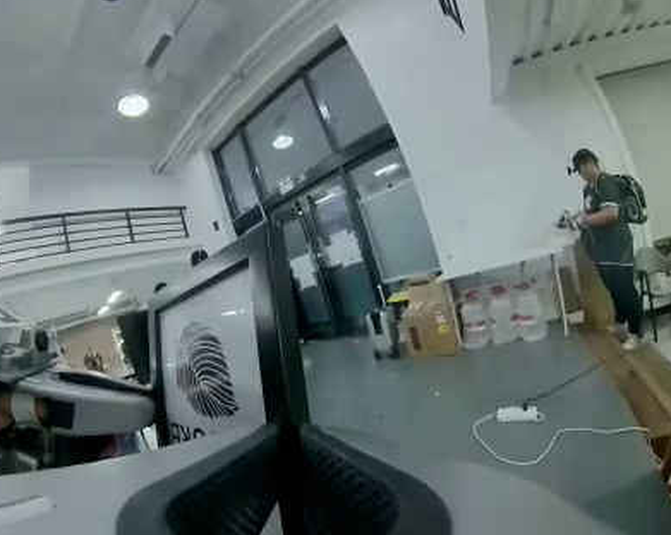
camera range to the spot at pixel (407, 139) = 3.05 metres.
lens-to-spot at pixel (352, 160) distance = 3.70 metres.
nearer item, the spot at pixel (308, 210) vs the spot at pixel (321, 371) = The spot at pixel (321, 371).
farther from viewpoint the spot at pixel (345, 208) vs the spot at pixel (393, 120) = The spot at pixel (345, 208).
